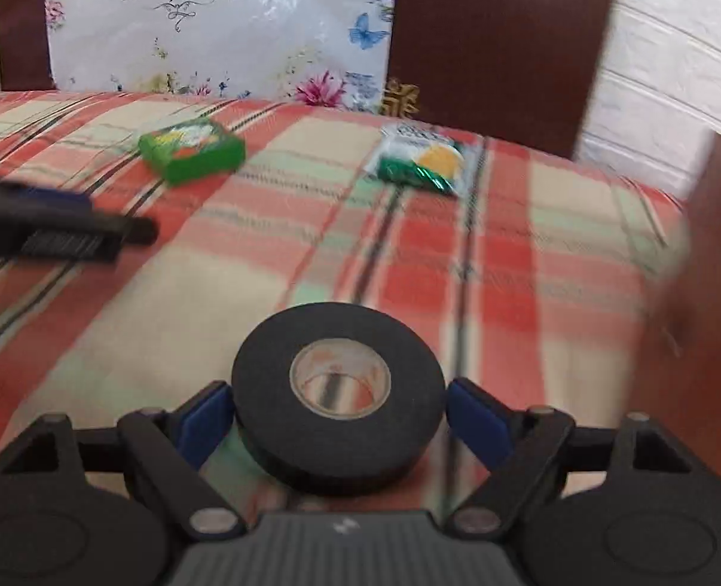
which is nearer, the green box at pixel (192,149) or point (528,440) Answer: point (528,440)
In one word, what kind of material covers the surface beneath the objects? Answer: Fabric
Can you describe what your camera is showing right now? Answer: My gripper's jaws are on either side of a black roll of tape, above a red, cream and green plaid cloth. Farther back on the cloth are a small green box and a shiny green and white packet, with a dark object at the left edge. Behind them are a dark brown panel, a floral-patterned white panel and a white brick wall.
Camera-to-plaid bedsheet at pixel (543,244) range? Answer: ~25.2cm
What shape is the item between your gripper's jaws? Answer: A round ring with a hole in the middle
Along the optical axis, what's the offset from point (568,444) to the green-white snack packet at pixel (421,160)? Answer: ~19.8cm
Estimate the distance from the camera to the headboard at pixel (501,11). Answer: ~32.1cm
